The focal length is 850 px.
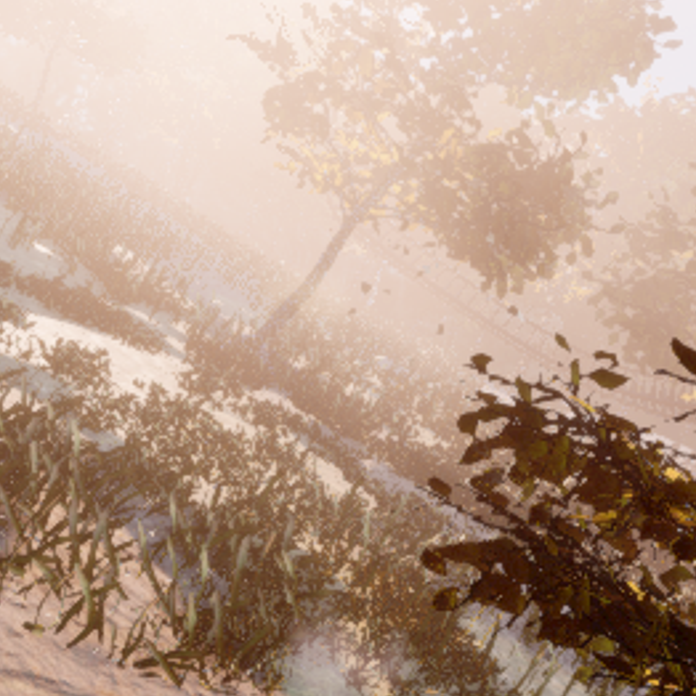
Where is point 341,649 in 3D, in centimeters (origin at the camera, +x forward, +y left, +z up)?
(952, 9, -354)

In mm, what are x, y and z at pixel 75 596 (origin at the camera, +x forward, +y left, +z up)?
(7637, 2553, -2347)

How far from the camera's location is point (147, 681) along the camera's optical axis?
6932mm

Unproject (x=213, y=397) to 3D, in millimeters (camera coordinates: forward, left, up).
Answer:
(19308, 3089, -1227)

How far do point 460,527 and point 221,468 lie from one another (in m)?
7.46

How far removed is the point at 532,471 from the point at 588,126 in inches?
2731

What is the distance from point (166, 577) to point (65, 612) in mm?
2185

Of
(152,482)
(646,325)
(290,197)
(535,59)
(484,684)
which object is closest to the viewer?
(484,684)

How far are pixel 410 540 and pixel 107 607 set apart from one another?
8885 mm

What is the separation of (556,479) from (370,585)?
25.0 feet

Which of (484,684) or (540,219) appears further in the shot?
(540,219)

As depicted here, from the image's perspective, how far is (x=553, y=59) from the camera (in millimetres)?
25805

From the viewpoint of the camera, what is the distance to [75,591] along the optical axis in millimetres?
7726

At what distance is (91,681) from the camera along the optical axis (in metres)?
6.52

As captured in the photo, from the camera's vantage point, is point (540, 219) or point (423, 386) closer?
point (540, 219)

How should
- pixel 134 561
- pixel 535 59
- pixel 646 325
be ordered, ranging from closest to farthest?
pixel 134 561 < pixel 535 59 < pixel 646 325

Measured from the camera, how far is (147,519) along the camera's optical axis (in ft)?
34.4

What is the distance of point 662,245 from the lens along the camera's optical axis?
136ft

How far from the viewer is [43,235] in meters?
24.9

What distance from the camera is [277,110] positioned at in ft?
89.5

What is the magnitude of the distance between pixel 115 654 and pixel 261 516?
17.2 feet

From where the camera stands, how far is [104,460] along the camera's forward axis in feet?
38.9

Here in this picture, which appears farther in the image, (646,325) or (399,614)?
(646,325)
